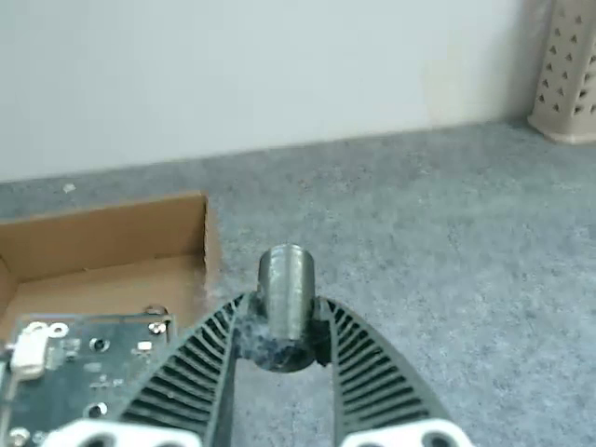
I need to know: is the sleeve seen at (x=286, y=280) nearer the camera than the surface at (x=157, y=216) is? Answer: Yes.
I need to know: is the surface at (x=265, y=64) nearer the camera than the surface at (x=415, y=342) is? Answer: No.
I need to know: is the surface at (x=357, y=127) nearer the camera than the surface at (x=104, y=311) is? Answer: No.
I need to know: is the surface at (x=553, y=115) nearer the camera than the surface at (x=310, y=375) is? Answer: No.
Give me the direct distance from the surface at (x=310, y=375) to the sleeve seen at (x=286, y=280). (in millimetres) Answer: 142
Q: distance between the surface at (x=415, y=342) and the surface at (x=104, y=311)? (in millimetres) Answer: 207
